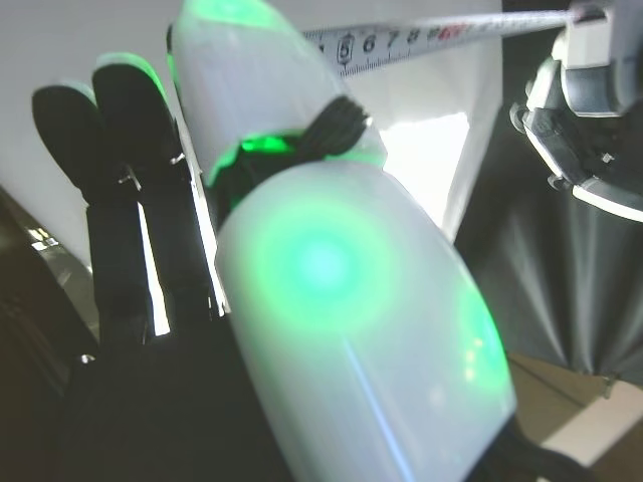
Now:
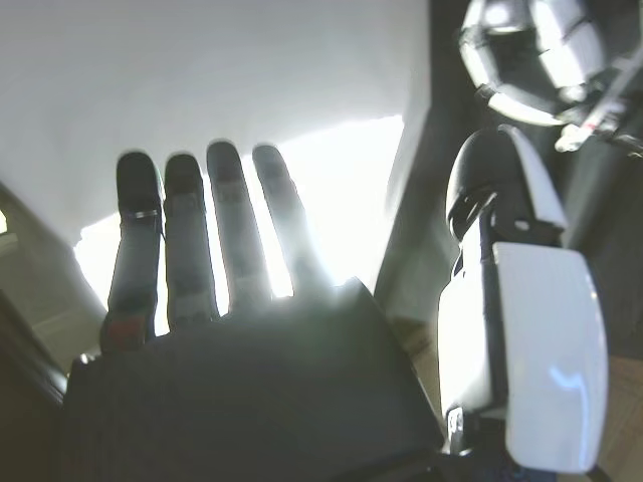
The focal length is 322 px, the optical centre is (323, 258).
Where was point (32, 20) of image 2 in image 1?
[37, 26]
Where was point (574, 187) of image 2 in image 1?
out of view
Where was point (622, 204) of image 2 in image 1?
out of view
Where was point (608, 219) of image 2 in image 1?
out of view
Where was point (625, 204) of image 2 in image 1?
out of view
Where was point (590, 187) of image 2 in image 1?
out of view
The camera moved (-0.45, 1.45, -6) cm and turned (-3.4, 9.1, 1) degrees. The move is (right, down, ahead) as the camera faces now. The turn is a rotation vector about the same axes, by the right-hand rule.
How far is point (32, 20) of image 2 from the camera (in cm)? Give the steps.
In image 1: (37, 26)
Lens distortion: too large to triangulate
Depth by eye ≈ 20.4 cm
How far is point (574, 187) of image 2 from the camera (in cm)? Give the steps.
In image 1: out of view, so can't triangulate
Depth by eye ≈ 72.2 cm
